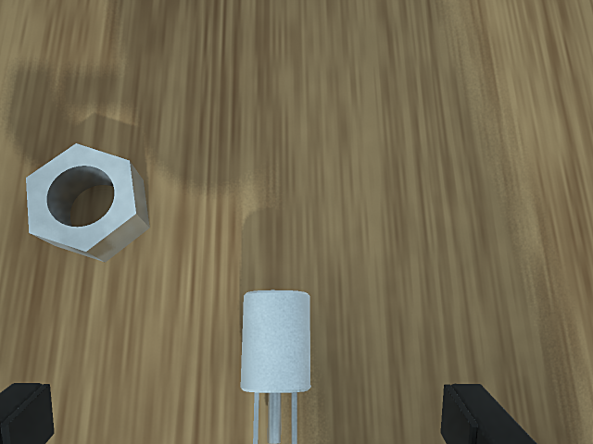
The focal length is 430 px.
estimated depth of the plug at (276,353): 0.139 m
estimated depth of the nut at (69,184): 0.174 m
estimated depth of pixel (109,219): 0.162 m
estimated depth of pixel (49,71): 0.200 m
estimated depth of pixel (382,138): 0.203 m
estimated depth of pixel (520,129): 0.209 m
